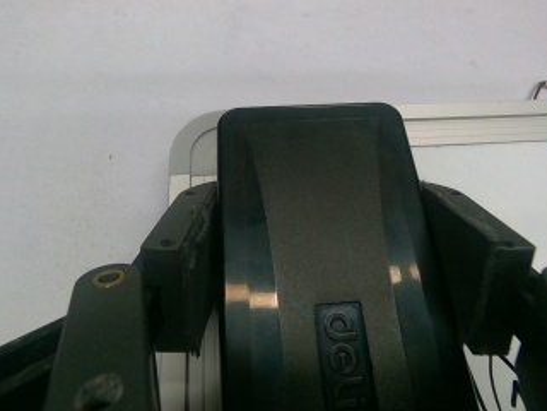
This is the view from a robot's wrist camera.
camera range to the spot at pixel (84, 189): 130 mm
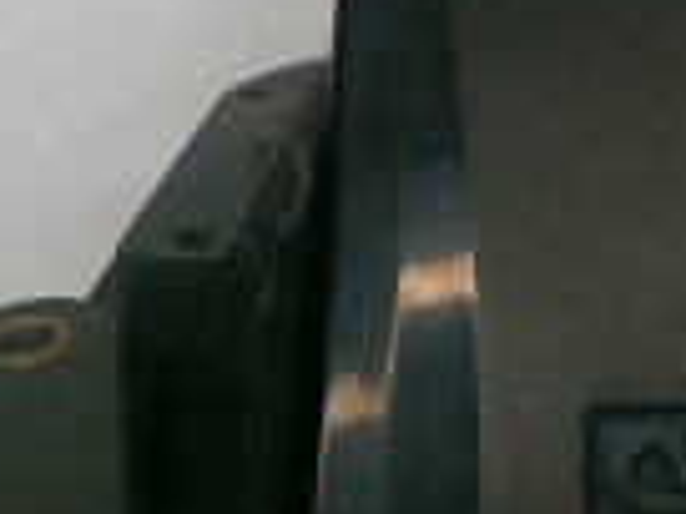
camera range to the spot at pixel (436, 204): 79 mm
